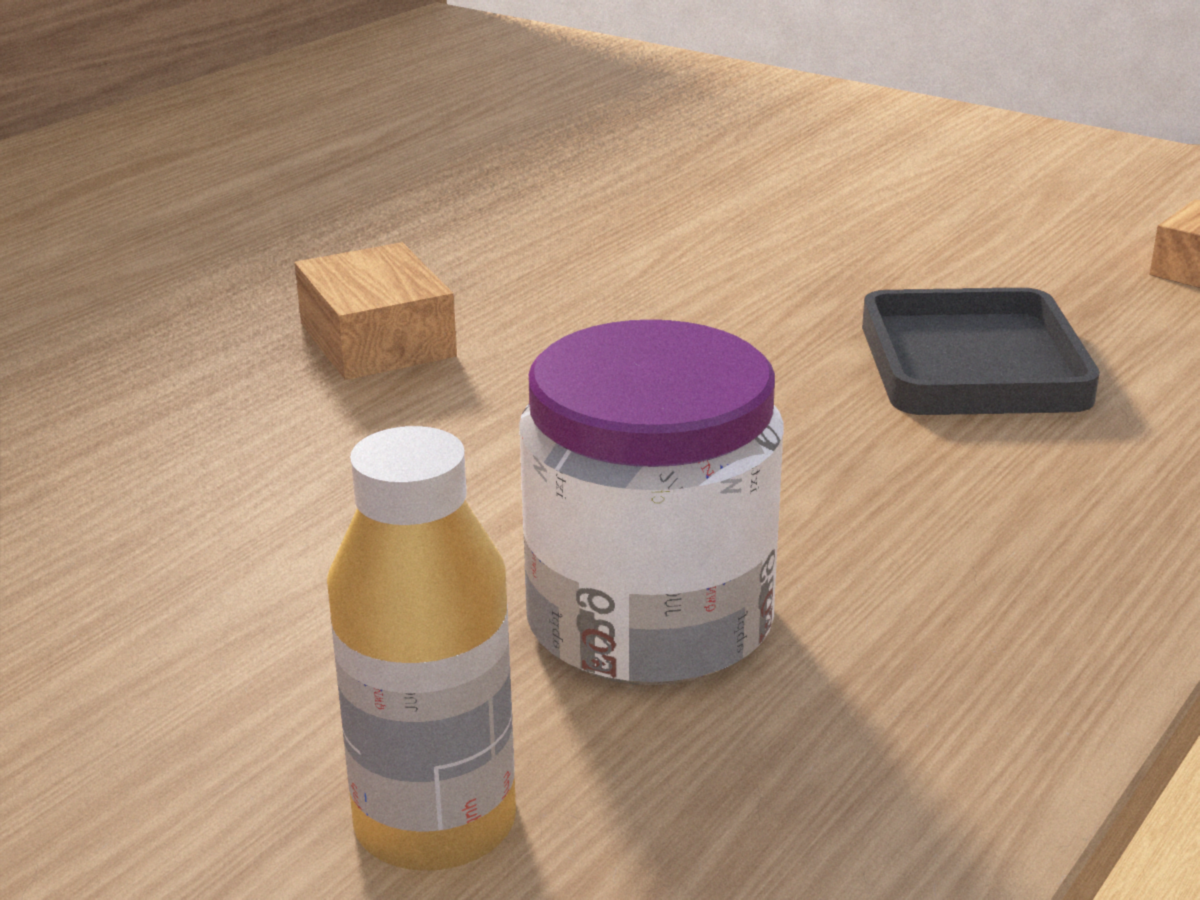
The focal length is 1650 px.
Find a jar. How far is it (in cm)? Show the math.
Location: (650, 499)
Edge pixels: (651, 319), (651, 684)
Span in pixels = 684 - 319 = 365 px
True span: about 12.4 cm
Distance from the camera = focal length * true span / span in pixels = 1650 * 12.4 / 365 = 56.1 cm
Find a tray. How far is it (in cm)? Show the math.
Location: (977, 352)
Edge pixels: (871, 352), (1085, 349)
Span in pixels = sqrt((1085 - 871)^2 + (352 - 349)^2) = 214 px
True span: about 9.5 cm
Distance from the camera = focal length * true span / span in pixels = 1650 * 9.5 / 214 = 73.2 cm
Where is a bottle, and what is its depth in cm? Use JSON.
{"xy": [422, 657], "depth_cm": 44.1}
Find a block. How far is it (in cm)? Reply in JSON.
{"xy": [376, 310], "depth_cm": 74.3}
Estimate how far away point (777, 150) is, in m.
1.022
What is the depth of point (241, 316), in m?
0.814
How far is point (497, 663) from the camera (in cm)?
45.8
